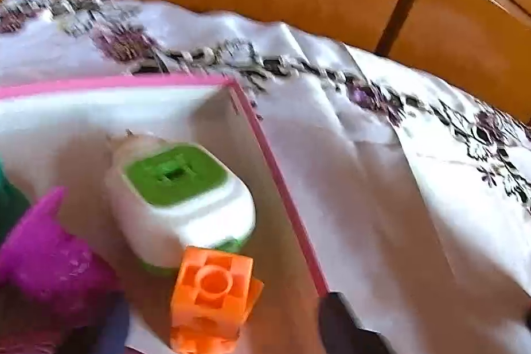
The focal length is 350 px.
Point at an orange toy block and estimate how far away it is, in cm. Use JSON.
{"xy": [214, 295], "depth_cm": 9.5}
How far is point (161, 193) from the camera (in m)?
0.13
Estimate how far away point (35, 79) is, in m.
0.23
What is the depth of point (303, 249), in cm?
14.7
